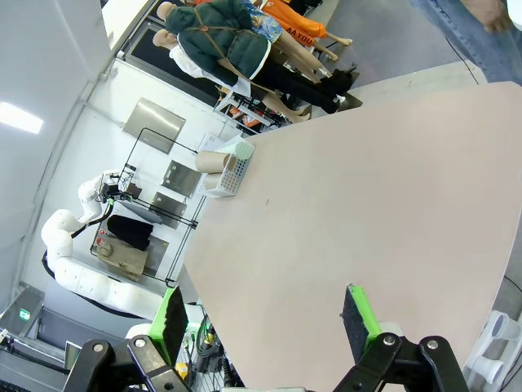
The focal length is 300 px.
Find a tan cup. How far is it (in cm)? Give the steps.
Position in the image: (209, 161)
Edges: (215, 152), (215, 172)
Apparent size = 172 - 152 = 20 px
Physical size ≈ 7.1 cm
Distance = focal length · physical size / apparent size = 300 · 7.1 / 20 = 106.5 cm
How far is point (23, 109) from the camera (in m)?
2.00
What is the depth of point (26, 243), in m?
3.32
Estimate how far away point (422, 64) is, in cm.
163.7
